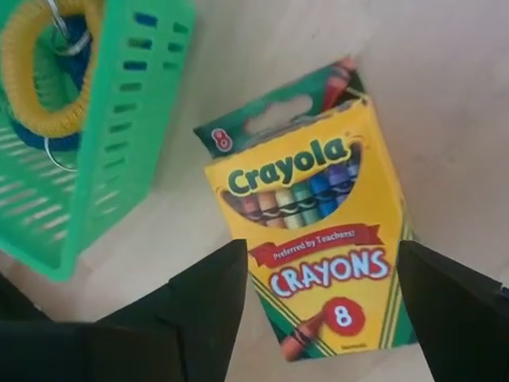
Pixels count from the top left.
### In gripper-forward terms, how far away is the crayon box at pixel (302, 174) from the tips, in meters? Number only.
0.031

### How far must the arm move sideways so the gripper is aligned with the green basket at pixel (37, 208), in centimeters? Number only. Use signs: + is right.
-11.3

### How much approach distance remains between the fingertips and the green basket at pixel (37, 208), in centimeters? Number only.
3.3

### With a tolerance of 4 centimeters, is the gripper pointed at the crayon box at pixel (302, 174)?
yes

